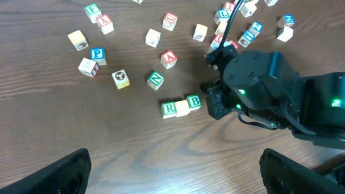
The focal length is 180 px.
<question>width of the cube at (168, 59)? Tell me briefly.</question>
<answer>The estimated width of the cube at (168, 59) is 1.5 in.</answer>
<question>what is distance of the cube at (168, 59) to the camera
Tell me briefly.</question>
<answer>The cube at (168, 59) sits 17.0 in from the camera.</answer>
